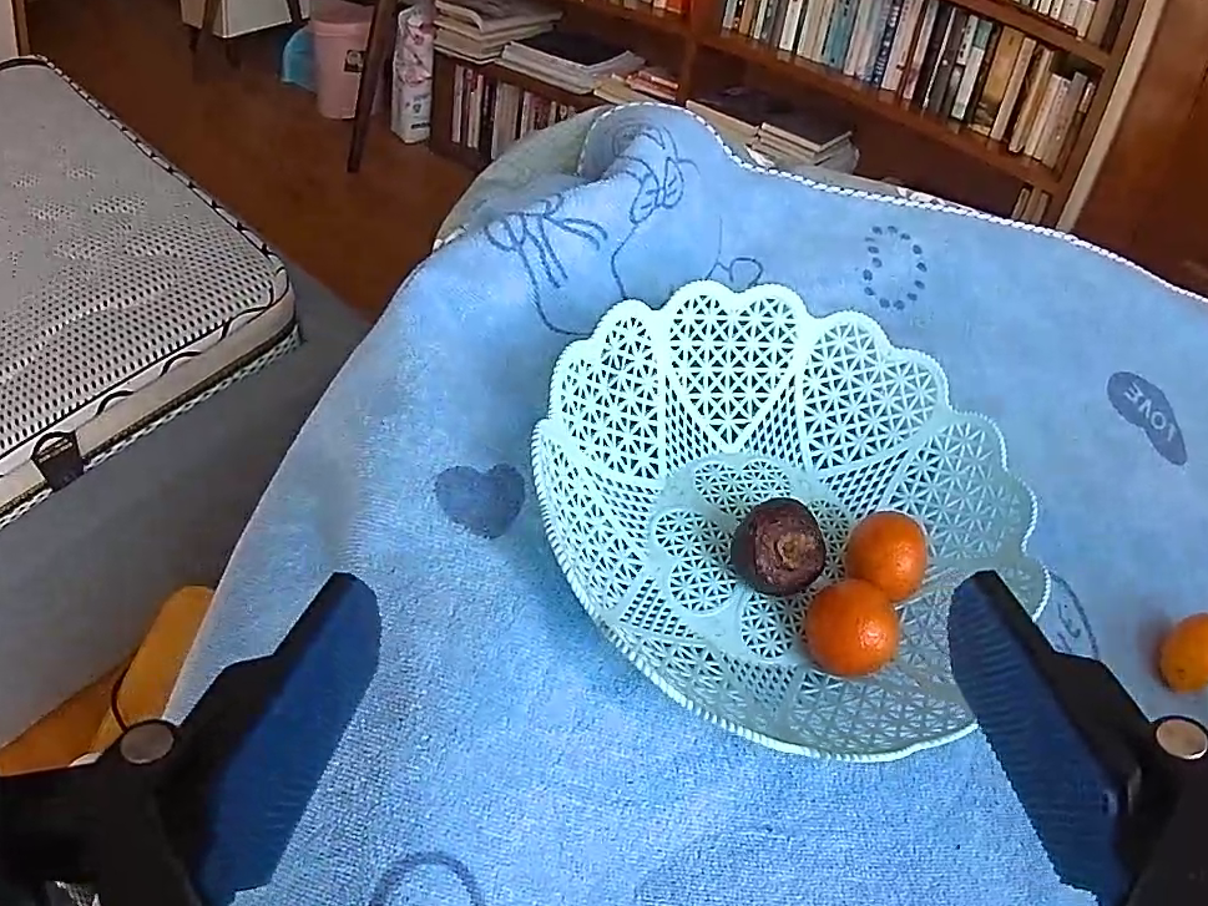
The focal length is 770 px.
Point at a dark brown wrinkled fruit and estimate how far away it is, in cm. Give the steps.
Location: (779, 545)
Edges: (747, 515), (812, 581)
Size in the image = sqrt((812 - 747)^2 + (581 - 515)^2) = 93 px
True size: about 3.7 cm
Depth = focal length * true size / size in the image = 770 * 3.7 / 93 = 30.6 cm
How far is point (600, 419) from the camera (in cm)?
31.3
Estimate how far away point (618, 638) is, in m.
0.222
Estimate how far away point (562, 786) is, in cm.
21.8
